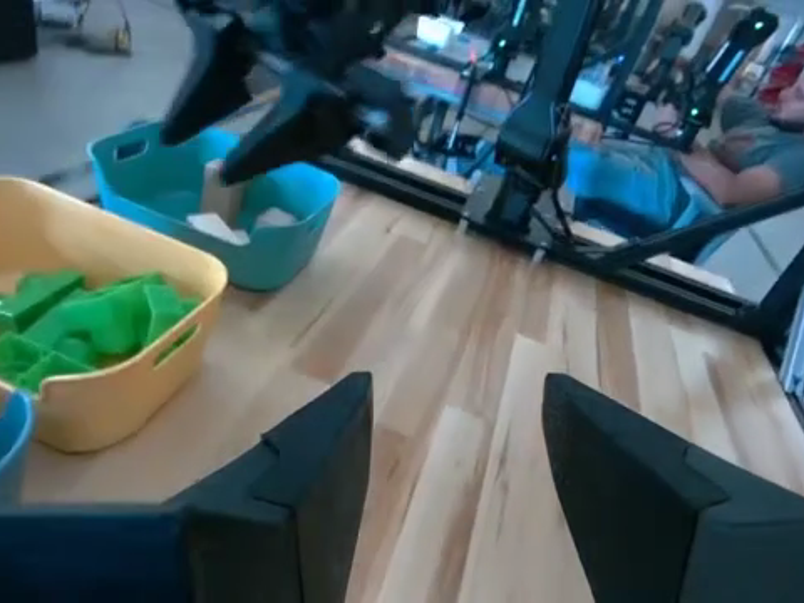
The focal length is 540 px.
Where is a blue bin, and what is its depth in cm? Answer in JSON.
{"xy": [148, 173], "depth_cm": 55.4}
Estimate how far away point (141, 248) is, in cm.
39.3
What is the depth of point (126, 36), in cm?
372.6
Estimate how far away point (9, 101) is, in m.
2.58
